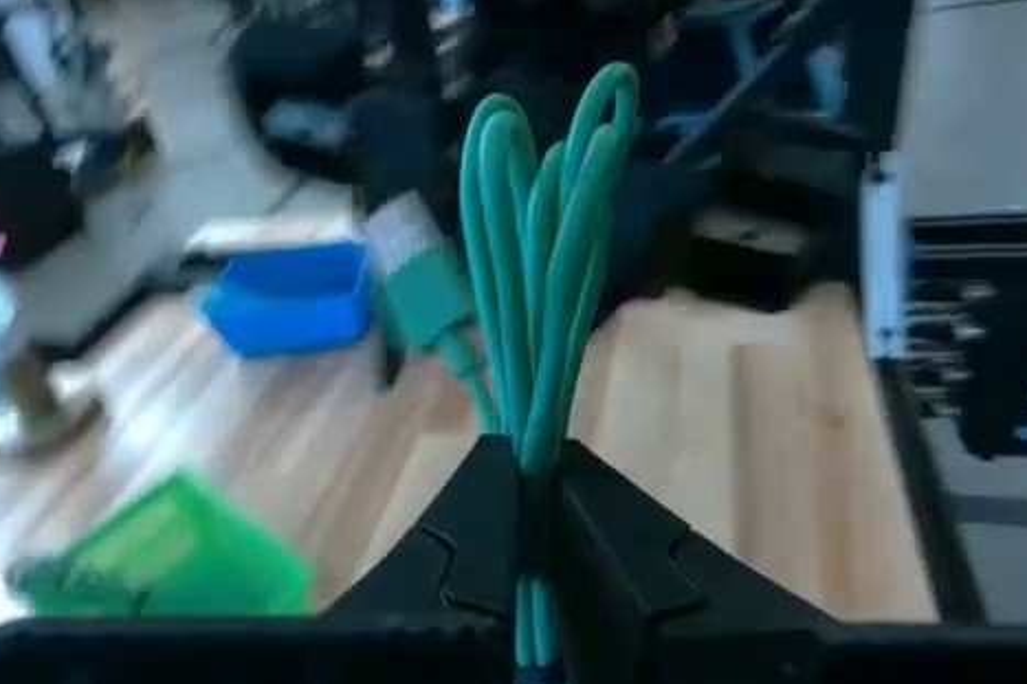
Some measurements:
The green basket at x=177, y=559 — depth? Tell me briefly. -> Maybe 463mm.
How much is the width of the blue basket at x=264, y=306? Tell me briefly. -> Close to 152mm.
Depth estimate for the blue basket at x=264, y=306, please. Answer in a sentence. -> The camera is 647mm from the blue basket at x=264, y=306.
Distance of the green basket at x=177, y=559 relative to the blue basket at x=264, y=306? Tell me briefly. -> Approximately 257mm.
